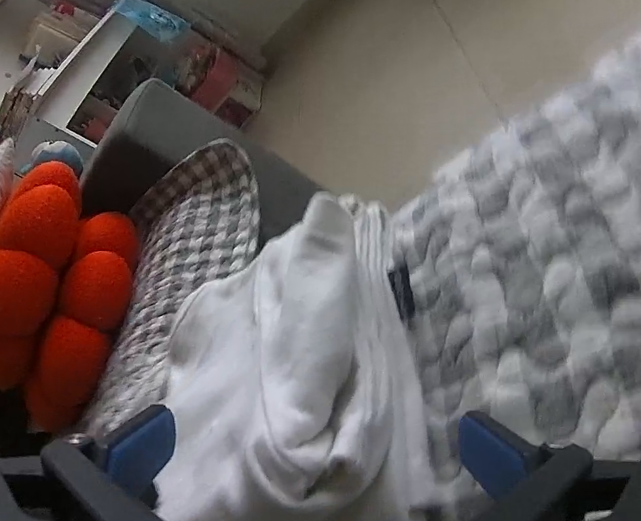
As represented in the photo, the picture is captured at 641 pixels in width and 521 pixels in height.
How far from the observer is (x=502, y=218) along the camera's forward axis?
0.20 m

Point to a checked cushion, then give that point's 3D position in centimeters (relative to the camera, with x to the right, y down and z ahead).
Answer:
(207, 217), at (-16.1, -6.3, 68.6)

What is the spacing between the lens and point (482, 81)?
3.113 feet

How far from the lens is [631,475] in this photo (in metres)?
0.07

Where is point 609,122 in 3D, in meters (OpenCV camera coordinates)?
(0.124, -0.062, 0.179)

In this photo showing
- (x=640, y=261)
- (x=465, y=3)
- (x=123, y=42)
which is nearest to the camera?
(x=640, y=261)

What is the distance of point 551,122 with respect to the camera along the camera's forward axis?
0.21m

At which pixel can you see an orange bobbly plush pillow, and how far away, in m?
(51, 280), 0.618 m

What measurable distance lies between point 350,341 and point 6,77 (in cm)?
209.7

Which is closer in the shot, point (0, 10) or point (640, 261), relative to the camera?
point (640, 261)

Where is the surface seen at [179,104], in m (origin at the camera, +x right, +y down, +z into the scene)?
(-0.246, -0.278, 0.810)

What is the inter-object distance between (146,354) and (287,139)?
1.18 meters

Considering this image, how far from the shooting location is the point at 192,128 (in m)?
0.80

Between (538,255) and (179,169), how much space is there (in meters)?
0.65

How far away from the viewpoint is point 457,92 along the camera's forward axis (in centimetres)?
99.6

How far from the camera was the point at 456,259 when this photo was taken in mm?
212

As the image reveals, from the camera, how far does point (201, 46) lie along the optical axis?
189.3 centimetres

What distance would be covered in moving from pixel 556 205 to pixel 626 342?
0.221 feet

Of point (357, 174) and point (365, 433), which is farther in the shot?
point (357, 174)

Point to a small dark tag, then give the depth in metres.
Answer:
(401, 287), 0.216 metres
